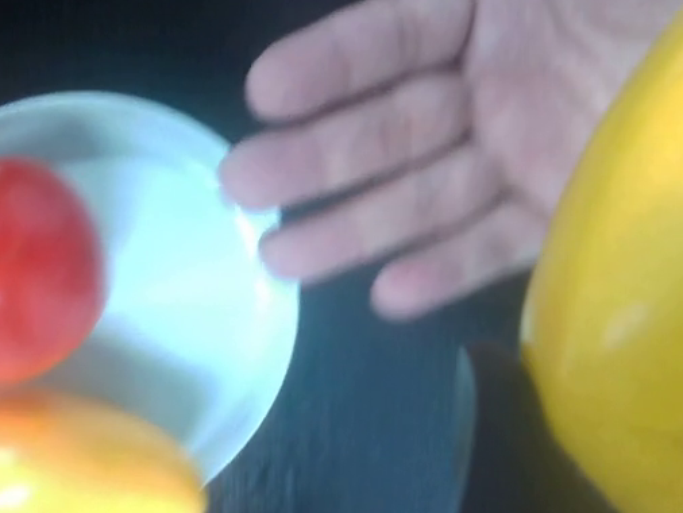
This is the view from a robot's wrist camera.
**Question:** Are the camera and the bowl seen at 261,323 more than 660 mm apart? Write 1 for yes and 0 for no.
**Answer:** 0

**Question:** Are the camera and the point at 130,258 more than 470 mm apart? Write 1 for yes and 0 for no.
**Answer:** 0

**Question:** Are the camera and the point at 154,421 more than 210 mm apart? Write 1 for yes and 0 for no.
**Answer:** 1

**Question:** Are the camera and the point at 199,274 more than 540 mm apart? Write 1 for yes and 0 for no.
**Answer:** 0

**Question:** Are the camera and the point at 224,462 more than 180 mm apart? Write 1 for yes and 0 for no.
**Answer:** 1

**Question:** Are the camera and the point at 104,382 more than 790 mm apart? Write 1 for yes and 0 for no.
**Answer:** 0

